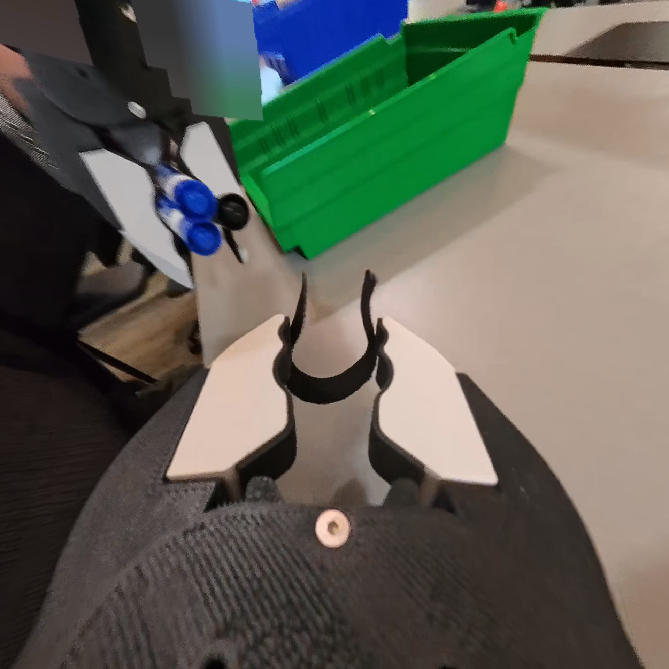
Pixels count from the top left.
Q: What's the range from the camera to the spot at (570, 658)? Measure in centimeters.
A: I'd estimate 3.8 centimeters.
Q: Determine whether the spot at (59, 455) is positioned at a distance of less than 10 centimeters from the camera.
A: no
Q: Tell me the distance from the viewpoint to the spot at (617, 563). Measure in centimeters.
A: I'd say 12.2 centimeters.
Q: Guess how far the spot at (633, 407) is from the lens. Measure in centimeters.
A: 15.1 centimeters.
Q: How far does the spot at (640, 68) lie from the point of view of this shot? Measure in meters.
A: About 0.322 meters.
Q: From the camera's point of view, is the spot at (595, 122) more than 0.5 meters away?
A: no
